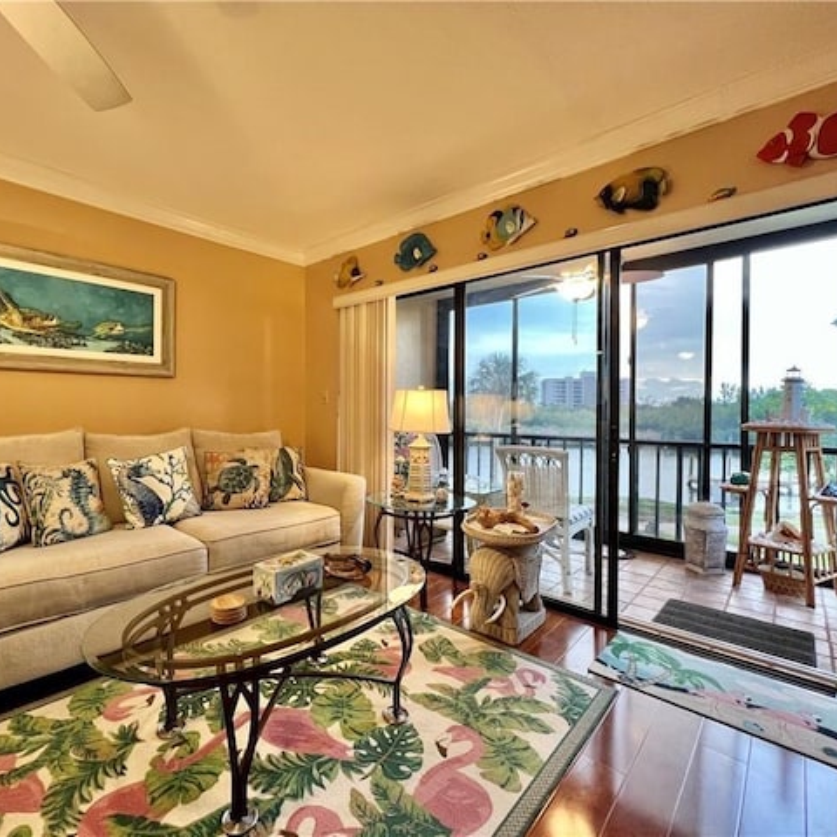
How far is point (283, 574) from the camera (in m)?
1.712
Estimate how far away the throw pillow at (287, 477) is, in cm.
313.1
